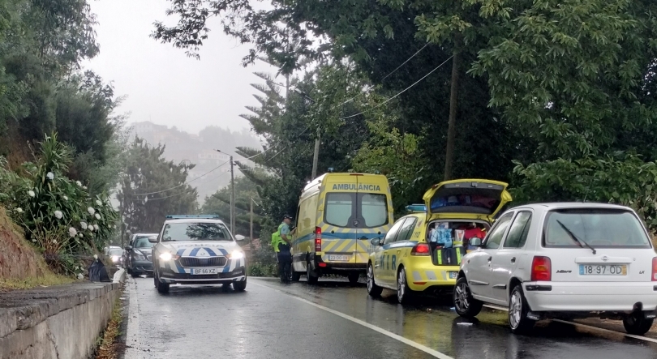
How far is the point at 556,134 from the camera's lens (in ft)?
57.9

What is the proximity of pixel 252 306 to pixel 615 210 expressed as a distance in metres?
6.74

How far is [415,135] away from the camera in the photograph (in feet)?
96.6

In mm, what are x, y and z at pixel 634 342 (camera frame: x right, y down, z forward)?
(3478, 1852, 9836)

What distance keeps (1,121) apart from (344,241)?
8.88m

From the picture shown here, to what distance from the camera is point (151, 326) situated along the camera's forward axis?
11938 mm

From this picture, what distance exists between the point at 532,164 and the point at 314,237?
239 inches

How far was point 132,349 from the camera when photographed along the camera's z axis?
957 centimetres

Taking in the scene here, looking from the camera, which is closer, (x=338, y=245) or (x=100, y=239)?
(x=100, y=239)

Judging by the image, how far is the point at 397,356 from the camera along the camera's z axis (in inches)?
346

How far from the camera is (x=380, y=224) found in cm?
2147

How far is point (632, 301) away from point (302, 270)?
46.9 ft

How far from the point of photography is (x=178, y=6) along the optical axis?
2350cm

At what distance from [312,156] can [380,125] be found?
1528cm

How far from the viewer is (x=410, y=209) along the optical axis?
54.5 feet

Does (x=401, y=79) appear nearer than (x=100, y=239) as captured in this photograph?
No

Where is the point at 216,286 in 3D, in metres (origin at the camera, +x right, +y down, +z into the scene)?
(-2.78, 2.65, 21.44)

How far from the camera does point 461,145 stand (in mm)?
24203

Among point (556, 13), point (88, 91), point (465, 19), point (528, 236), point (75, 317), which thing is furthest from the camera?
point (88, 91)

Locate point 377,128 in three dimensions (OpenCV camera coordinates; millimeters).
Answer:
(1819, -1894, 32094)

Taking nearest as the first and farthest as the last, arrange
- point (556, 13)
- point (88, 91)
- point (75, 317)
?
1. point (75, 317)
2. point (556, 13)
3. point (88, 91)

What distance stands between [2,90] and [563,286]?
13752 millimetres

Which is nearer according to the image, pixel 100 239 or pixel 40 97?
pixel 100 239
